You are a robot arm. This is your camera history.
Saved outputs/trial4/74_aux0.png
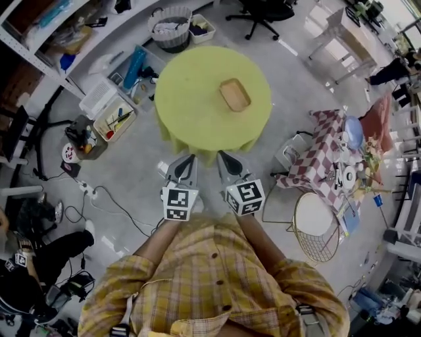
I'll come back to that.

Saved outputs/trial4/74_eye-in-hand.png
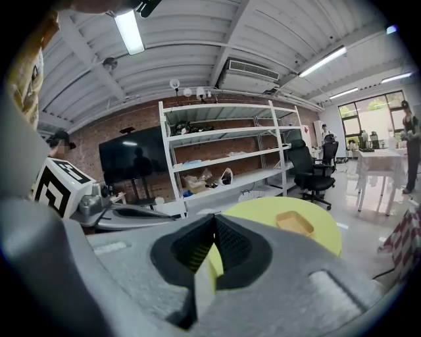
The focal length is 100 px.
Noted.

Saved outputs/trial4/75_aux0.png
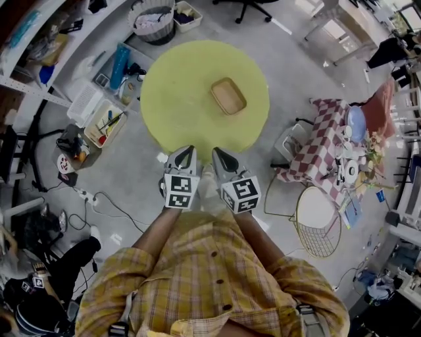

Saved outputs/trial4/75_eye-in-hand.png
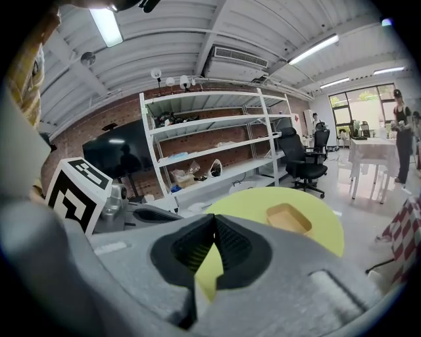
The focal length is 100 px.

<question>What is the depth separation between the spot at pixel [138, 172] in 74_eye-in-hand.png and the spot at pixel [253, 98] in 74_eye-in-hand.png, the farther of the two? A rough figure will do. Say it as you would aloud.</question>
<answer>Ninety-eight centimetres</answer>
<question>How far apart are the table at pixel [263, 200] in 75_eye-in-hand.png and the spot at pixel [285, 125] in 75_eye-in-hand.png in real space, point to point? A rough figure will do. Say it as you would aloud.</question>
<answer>Two hundred seventy-six centimetres</answer>
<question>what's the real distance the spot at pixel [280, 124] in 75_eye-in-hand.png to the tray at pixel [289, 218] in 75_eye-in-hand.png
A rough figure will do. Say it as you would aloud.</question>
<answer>Two hundred ninety-two centimetres</answer>
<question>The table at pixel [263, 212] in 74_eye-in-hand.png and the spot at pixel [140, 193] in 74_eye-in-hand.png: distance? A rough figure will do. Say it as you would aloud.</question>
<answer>Two hundred ten centimetres</answer>
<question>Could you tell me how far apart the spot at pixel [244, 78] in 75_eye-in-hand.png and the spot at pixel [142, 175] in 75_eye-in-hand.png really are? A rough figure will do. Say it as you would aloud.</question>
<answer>Three hundred thirteen centimetres</answer>
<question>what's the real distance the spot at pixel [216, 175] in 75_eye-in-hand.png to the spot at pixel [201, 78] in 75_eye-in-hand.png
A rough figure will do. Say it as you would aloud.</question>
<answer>Two hundred one centimetres</answer>
